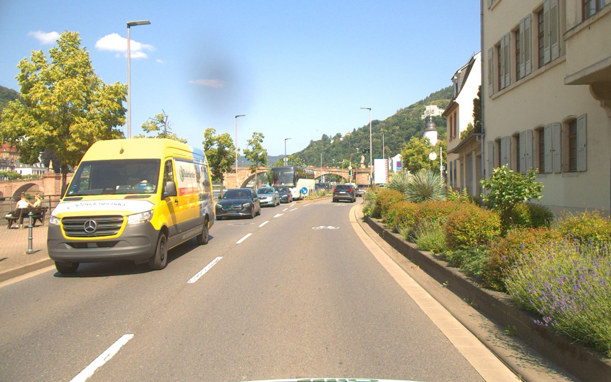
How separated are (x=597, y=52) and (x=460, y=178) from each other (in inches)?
1000

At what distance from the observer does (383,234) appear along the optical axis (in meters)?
14.4

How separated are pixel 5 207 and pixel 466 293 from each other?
19540 mm

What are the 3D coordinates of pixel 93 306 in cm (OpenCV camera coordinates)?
(-295, 153, 697)

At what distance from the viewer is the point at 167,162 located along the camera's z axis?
10.8 m

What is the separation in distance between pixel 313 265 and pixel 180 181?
12.3 ft

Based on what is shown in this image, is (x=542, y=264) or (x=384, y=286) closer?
(x=542, y=264)

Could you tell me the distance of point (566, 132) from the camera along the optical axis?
15.3 metres

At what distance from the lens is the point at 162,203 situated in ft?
32.8

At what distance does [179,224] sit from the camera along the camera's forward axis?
11.1 metres

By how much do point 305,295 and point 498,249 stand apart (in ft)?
8.98

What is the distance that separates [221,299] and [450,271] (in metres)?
3.32

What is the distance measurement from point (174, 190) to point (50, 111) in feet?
42.9

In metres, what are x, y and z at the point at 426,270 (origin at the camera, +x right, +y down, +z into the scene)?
(2.01, 1.36, 8.91)

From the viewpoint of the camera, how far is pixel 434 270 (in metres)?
8.46

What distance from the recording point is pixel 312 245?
1330 centimetres

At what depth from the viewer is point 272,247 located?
13329mm

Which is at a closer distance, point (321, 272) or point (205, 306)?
point (205, 306)

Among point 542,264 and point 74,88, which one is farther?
point 74,88

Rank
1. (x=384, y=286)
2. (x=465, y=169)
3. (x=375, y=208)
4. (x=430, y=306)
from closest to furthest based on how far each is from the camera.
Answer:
(x=430, y=306)
(x=384, y=286)
(x=375, y=208)
(x=465, y=169)

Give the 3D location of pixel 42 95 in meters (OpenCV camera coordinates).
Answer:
(-10.83, -3.54, 20.73)

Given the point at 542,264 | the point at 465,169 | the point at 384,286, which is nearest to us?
the point at 542,264

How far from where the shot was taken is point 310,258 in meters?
10.9
